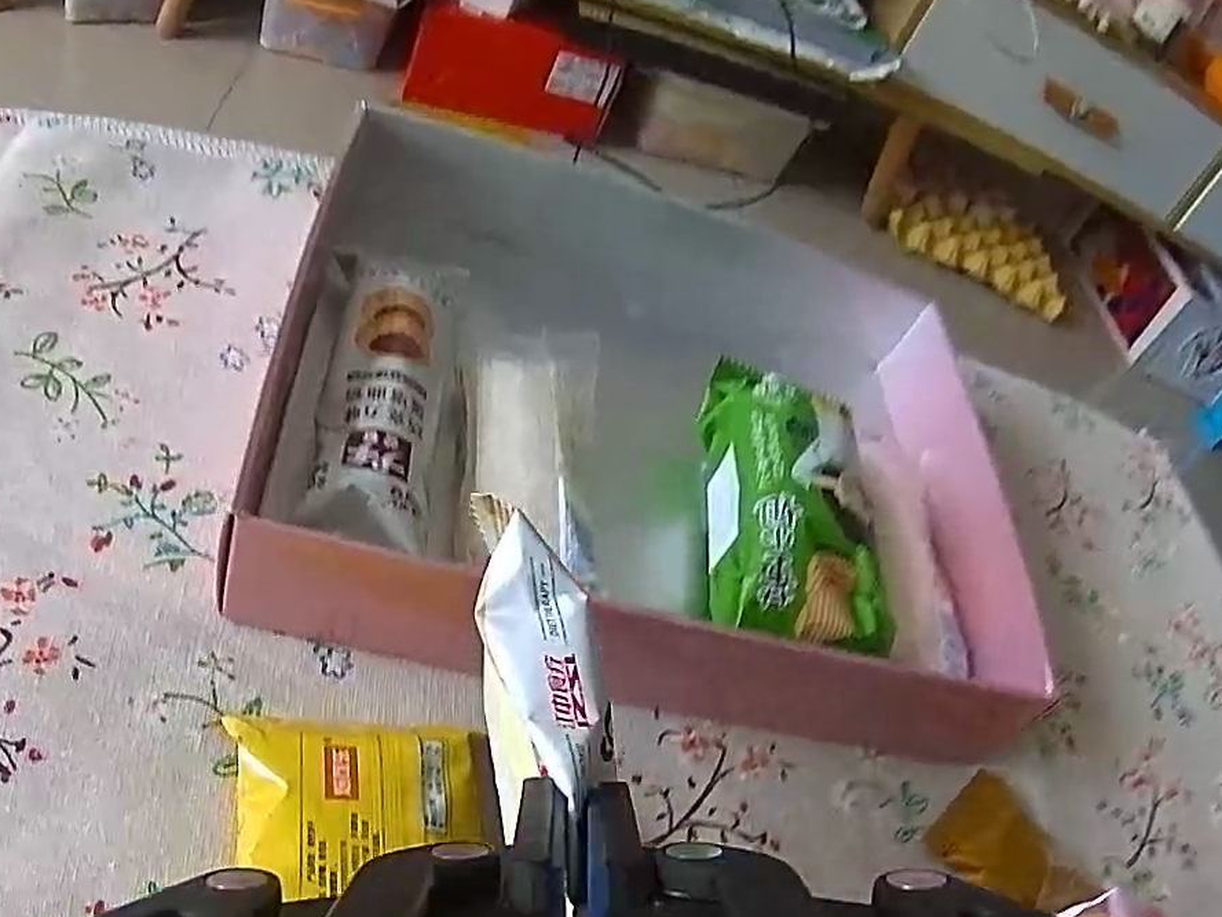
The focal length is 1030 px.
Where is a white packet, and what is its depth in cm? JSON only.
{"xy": [386, 398], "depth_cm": 27.3}
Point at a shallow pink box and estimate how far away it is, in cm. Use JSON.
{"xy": [553, 243], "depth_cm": 37.5}
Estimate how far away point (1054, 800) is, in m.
0.322
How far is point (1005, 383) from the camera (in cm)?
47.1
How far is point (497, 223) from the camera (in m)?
0.367
